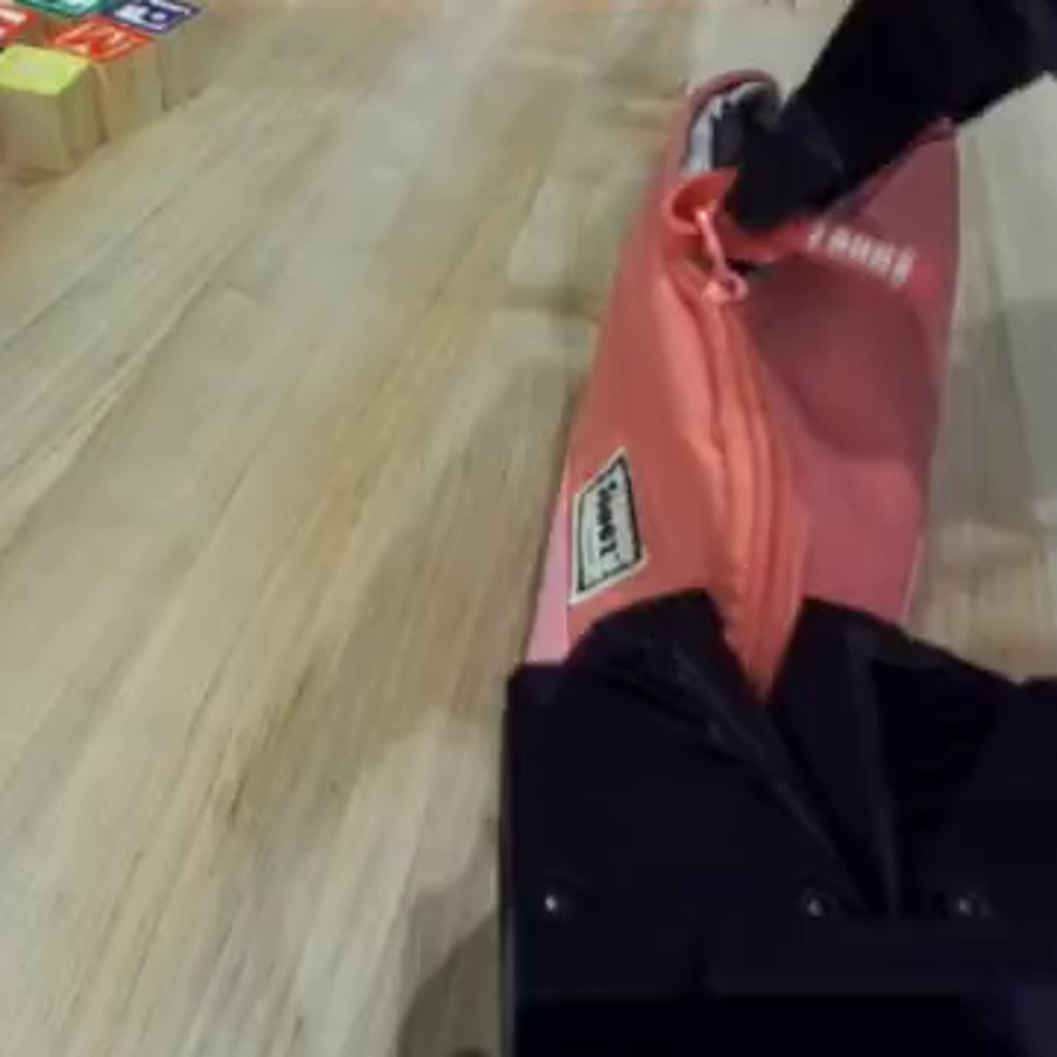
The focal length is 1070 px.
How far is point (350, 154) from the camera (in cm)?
41.9
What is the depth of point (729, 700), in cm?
13.8
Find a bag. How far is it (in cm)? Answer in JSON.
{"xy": [741, 497], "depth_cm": 19.7}
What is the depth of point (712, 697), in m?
0.138
